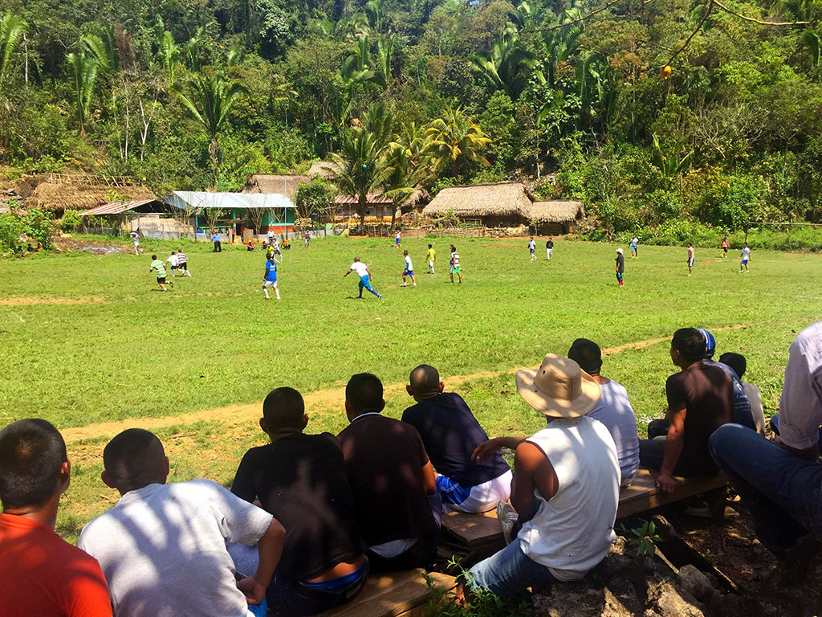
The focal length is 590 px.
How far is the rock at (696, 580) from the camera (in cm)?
299.2
